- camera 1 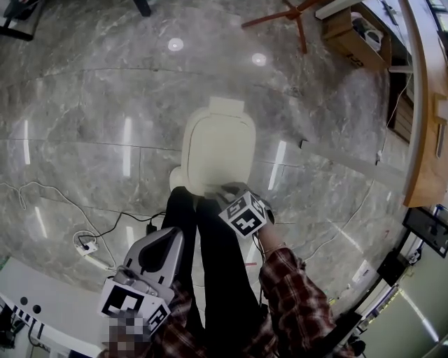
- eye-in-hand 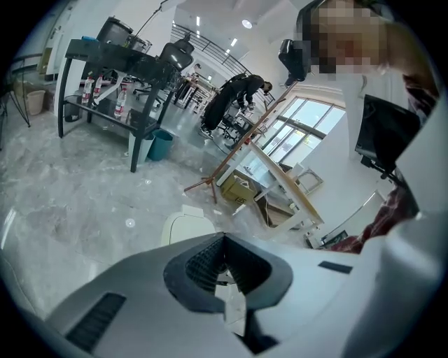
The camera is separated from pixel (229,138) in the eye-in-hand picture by 326 centimetres.
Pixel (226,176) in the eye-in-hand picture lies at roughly 145 centimetres from the camera.
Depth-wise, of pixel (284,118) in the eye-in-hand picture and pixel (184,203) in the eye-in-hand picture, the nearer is pixel (184,203) in the eye-in-hand picture.
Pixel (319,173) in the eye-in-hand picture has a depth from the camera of 267 centimetres.
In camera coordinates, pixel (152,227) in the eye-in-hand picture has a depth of 61 centimetres.
